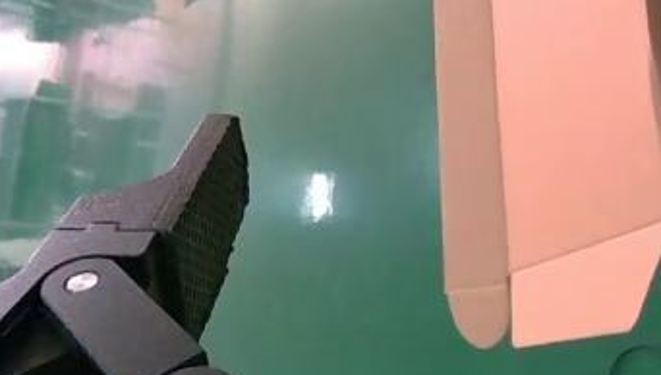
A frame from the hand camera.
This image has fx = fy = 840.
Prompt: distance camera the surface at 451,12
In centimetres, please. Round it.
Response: 59 centimetres

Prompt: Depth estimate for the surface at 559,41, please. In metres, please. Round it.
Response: 0.46 metres

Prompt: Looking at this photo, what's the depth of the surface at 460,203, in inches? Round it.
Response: 22 inches

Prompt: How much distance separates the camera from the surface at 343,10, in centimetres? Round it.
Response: 226 centimetres

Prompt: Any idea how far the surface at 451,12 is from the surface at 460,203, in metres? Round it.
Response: 0.14 metres

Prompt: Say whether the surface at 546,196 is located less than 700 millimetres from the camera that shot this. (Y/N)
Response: Y

